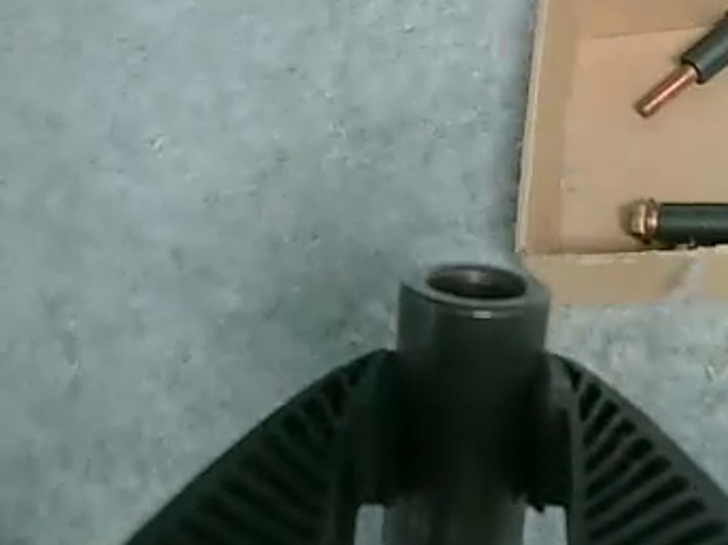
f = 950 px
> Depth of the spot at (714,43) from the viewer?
42 cm
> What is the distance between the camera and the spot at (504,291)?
13 cm
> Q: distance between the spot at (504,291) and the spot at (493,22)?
40 cm
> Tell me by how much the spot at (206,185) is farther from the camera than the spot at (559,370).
40 cm
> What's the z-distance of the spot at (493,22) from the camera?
50 cm
